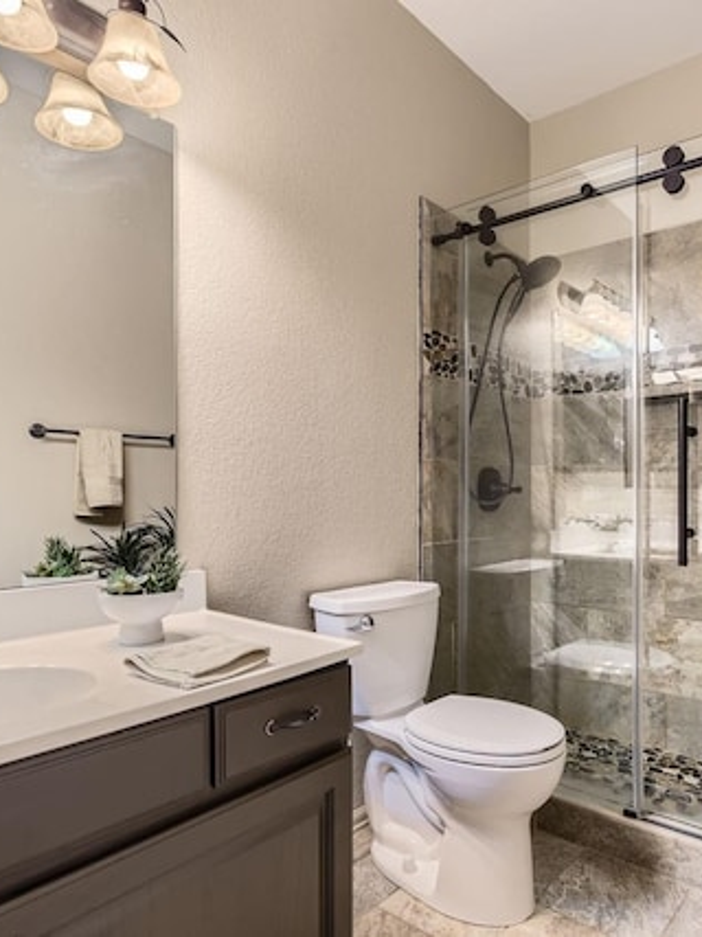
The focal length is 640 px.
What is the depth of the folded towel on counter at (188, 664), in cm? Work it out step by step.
Edges: (135, 673), (269, 646)
True span ≈ 23.5 cm
Apparent span = √((269 - 135)² + (673 - 646)²) = 137 px
Distance = focal length · true span / apparent span = 640 · 23.5 / 137 = 109.8 cm
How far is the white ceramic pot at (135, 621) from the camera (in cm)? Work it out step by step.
Edges: (98, 594), (182, 594)
True span ≈ 16.4 cm
Apparent span = 182 - 98 = 84 px
Distance = focal length · true span / apparent span = 640 · 16.4 / 84 = 125.0 cm
